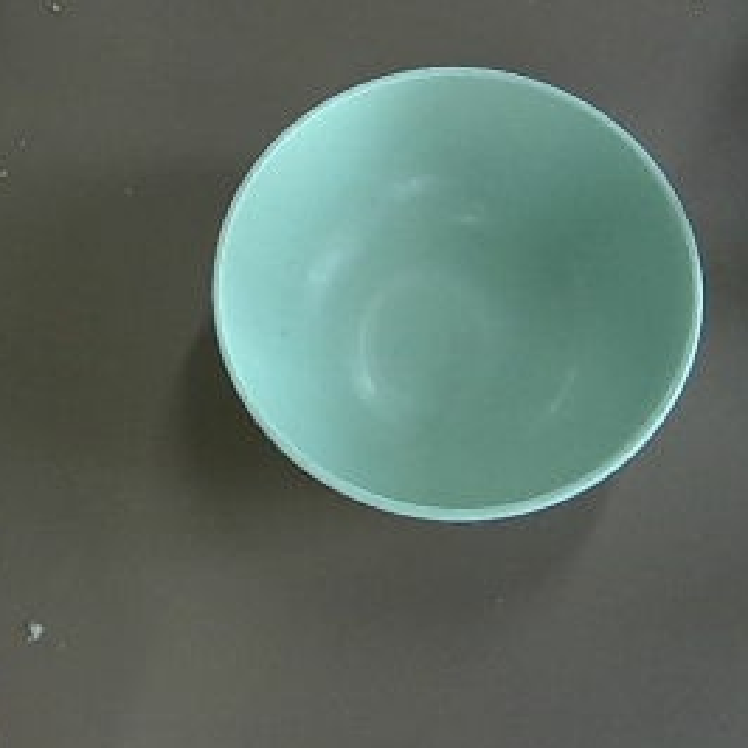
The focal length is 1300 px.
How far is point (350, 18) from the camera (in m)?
0.463
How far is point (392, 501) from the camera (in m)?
0.341
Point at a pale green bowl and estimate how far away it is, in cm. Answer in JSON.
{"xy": [456, 293], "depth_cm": 40.9}
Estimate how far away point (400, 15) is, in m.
0.461
